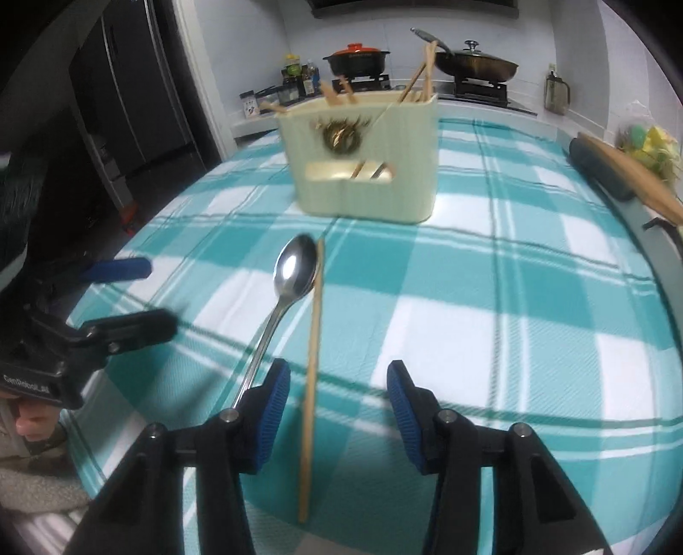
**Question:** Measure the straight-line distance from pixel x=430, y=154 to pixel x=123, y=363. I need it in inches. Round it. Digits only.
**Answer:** 14

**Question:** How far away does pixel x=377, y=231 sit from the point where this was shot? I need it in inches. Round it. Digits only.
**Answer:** 10

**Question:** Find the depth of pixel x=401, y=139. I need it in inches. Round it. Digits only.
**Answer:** 7

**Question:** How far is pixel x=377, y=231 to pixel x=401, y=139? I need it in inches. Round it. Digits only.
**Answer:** 4

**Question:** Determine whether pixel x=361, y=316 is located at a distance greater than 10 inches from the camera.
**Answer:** No

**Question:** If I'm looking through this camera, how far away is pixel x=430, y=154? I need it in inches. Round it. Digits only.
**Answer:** 8

